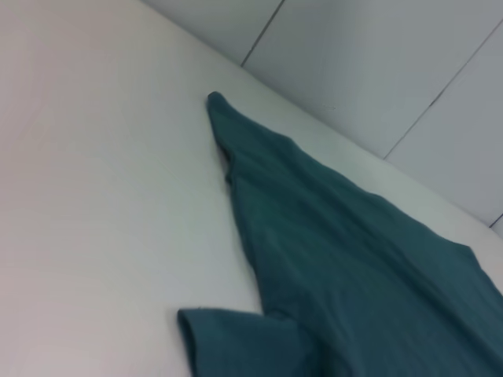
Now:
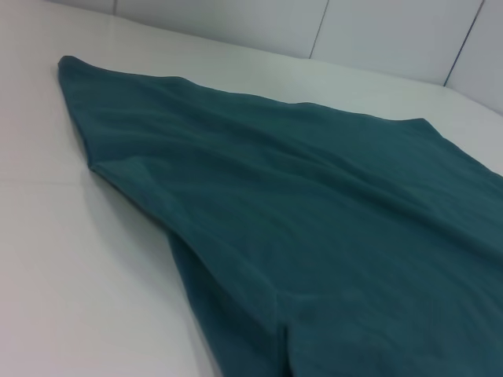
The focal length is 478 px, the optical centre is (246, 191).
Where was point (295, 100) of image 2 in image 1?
[369, 190]
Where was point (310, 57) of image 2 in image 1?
[384, 159]
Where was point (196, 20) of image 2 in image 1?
[304, 95]
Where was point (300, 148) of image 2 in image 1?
[372, 229]
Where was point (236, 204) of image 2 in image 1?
[323, 251]
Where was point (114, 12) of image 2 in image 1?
[242, 65]
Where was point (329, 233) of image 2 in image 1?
[386, 301]
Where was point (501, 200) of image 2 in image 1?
out of view
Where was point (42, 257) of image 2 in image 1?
[203, 231]
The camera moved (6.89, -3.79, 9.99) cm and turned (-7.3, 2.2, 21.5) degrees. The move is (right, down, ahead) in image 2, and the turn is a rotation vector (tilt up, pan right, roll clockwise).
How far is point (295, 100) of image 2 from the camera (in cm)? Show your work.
Match in image 1: (369, 190)
Lens distortion: small
Without the rotation = (369, 190) rotated by (7.3, -2.2, -21.5) degrees = (331, 88)
Shift in x = 331 - 295 = 36 px
Pixels from centre = 331 - 246 = 85 px
Depth = (focal length * move right - pixels from centre * move ahead) / shift = (478 * 6.89 - 85 * 9.99) / 36 = (3293.42 - 849.15) / 36 = 2444.27 / 36 = 67.9 cm
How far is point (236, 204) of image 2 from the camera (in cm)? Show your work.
Match in image 1: (323, 251)
Lens distortion: small
Without the rotation = (323, 251) rotated by (7.3, -2.2, -21.5) degrees = (310, 162)
Shift in x = 310 - 236 = 74 px
Pixels from centre = 310 - 246 = 64 px
Depth = (focal length * move right - pixels from centre * move ahead) / shift = (478 * 6.89 - 64 * 9.99) / 74 = (3293.42 - 639.36) / 74 = 2654.06 / 74 = 35.9 cm
